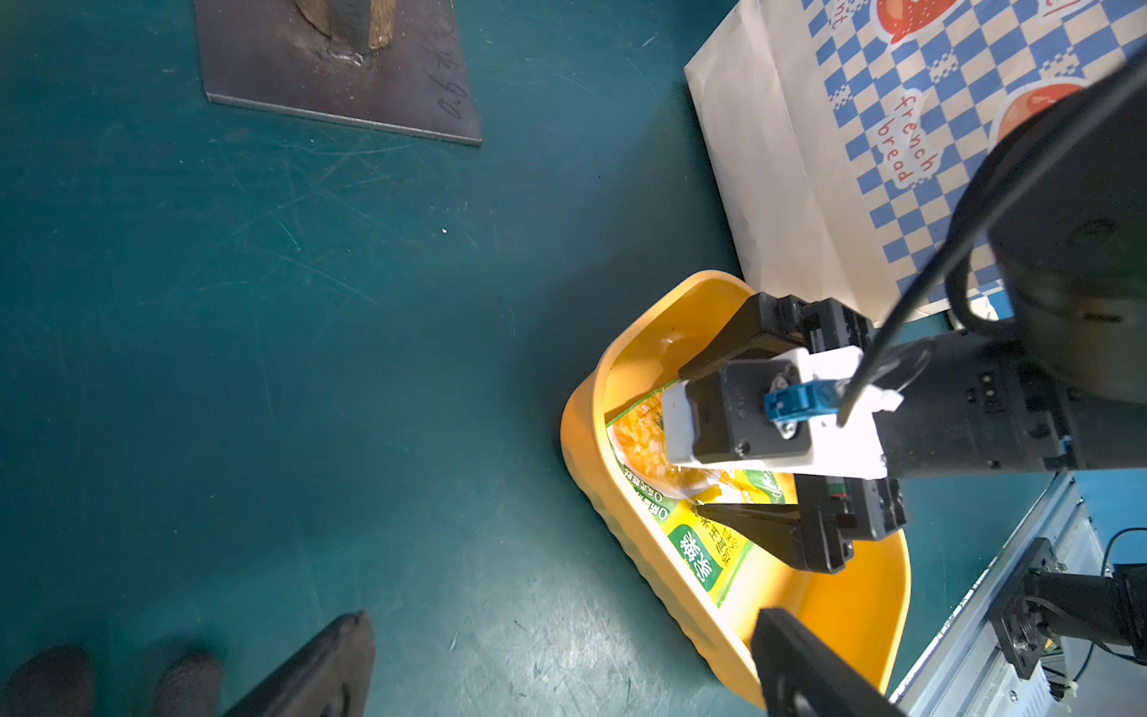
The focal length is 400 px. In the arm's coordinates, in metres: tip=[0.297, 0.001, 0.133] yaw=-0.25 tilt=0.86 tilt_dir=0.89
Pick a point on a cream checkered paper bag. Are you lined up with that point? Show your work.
Cream checkered paper bag: at (858, 103)
Where the gripper would land if lowered vertically: (462, 552)
Offset right in the picture ≈ 0.229 m
Offset up in the picture ≈ 0.270 m
Picture right, in the arm's axes = (cos(yaw), sin(yaw)) = (cos(-0.25), sin(-0.25)) = (0.969, -0.247)
Picture up, in the arm's axes = (-sin(yaw), cos(yaw)) = (0.247, 0.969)
Move = offset right × picture right + offset up × picture up = 0.229 × (0.969, -0.247) + 0.270 × (0.247, 0.969) = (0.289, 0.205) m
Goal = tip + move = (0.297, 0.001) + (0.289, 0.205) = (0.586, 0.206) m
Length of the move = √(0.289² + 0.205²) = 0.354 m
Lined up (within 0.02 m)? 0.354 ≥ 0.02, so no
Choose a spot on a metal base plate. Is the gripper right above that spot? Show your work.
Metal base plate: at (400, 88)
Where the gripper would land if lowered vertically: (462, 552)
Offset right in the picture ≈ -0.057 m
Offset up in the picture ≈ 0.246 m
Picture right, in the arm's axes = (cos(yaw), sin(yaw)) = (cos(-0.25), sin(-0.25)) = (0.969, -0.247)
Picture up, in the arm's axes = (-sin(yaw), cos(yaw)) = (0.247, 0.969)
Move = offset right × picture right + offset up × picture up = -0.057 × (0.969, -0.247) + 0.246 × (0.247, 0.969) = (0.006, 0.252) m
Goal = tip + move = (0.297, 0.001) + (0.006, 0.252) = (0.303, 0.253) m
Length of the move = √(0.006² + 0.252²) = 0.252 m
Lined up (within 0.02 m)? 0.252 ≥ 0.02, so no
